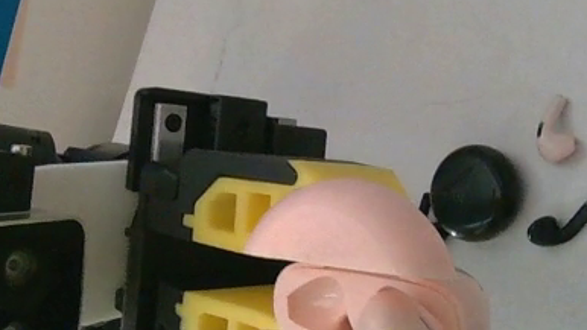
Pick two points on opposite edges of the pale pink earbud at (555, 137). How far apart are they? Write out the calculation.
Real span ≈ 2.7 cm
Edge pixels: (549, 107), (561, 162)
Apparent span = √((561 - 549)² + (162 - 107)²) = 56 px
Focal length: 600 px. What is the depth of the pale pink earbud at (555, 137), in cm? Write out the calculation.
Depth = focal length · real span / apparent span = 600 · 2.7 / 56 = 28.9 cm
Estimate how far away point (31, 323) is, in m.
0.153
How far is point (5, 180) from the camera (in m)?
0.155
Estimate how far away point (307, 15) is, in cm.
46.0
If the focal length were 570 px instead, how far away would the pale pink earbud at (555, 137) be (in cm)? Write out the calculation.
Depth = focal length · real span / apparent span = 570 · 2.7 / 56 = 27.5 cm
